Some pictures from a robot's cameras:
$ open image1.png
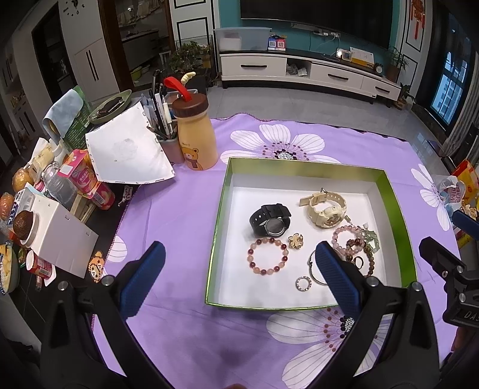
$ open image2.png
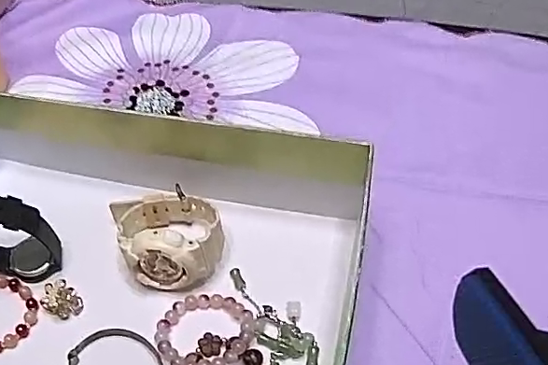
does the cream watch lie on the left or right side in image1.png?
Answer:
right
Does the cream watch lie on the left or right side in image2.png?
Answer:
left
